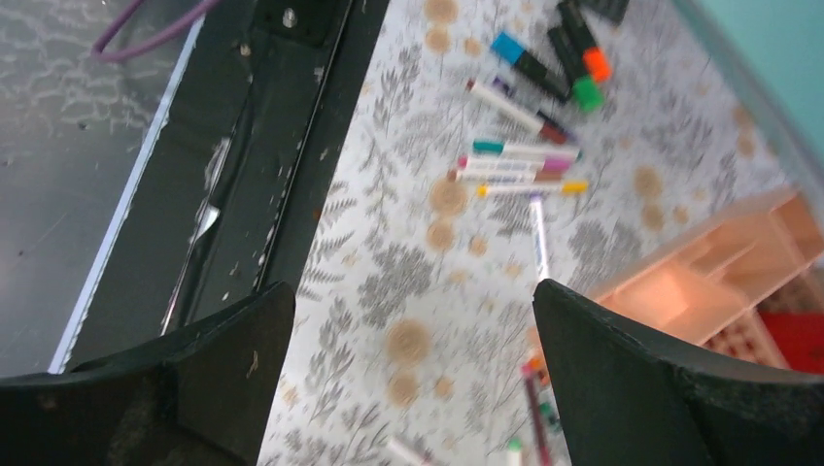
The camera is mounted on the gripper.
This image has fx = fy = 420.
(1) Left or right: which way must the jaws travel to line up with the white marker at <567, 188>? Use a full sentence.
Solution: In the photo, the white marker at <567, 188> is found to the right of the gripper.
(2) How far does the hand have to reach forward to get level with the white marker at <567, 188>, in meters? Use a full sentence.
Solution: Depth-wise, along the approach, the white marker at <567, 188> lies in front of the fingers by 0.242 meters.
